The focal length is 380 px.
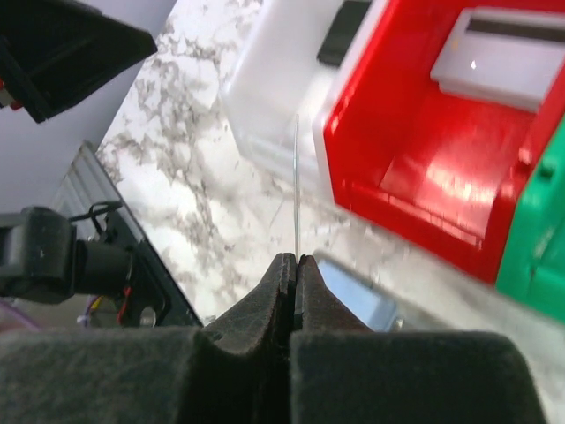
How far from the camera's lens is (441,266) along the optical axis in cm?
25.2

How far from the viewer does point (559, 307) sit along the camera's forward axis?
176mm

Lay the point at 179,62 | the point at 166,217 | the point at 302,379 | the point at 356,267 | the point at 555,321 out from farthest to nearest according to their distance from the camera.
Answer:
the point at 179,62 > the point at 166,217 > the point at 356,267 > the point at 555,321 > the point at 302,379

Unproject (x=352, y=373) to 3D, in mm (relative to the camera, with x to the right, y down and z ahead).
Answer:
(6, 13, 31)

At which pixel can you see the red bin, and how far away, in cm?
(456, 168), 25.5 cm

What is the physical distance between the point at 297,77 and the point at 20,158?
20.06 inches

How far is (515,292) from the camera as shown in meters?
0.19

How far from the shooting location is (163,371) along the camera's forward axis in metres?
0.03

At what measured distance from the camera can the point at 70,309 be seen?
0.57m

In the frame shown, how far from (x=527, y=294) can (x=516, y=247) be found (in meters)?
0.03

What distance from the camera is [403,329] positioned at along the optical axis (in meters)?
0.26

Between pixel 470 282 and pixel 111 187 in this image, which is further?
pixel 111 187

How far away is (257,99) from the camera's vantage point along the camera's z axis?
1.094 ft

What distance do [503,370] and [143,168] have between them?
0.55 metres

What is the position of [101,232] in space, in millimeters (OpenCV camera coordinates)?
(-245, 28, 540)

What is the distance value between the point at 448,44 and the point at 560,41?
0.227 feet

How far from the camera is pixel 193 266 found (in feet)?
1.37

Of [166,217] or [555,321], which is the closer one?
[555,321]
